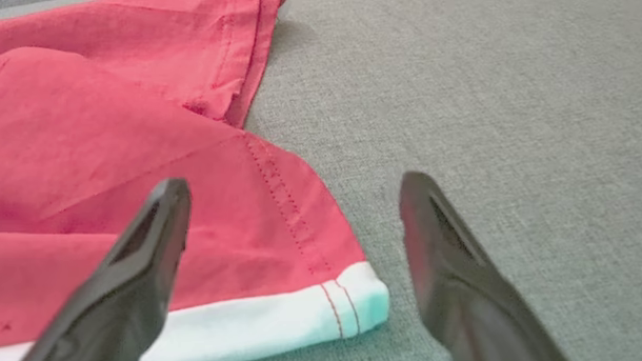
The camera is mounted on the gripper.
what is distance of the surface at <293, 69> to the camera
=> 26.0 cm
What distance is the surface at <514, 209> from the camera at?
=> 19.4 cm
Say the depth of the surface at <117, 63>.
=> 24.1 cm
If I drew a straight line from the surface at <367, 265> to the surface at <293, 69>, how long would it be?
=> 13.0 cm
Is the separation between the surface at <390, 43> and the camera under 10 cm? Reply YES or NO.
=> NO
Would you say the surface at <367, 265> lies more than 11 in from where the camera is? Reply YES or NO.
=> NO
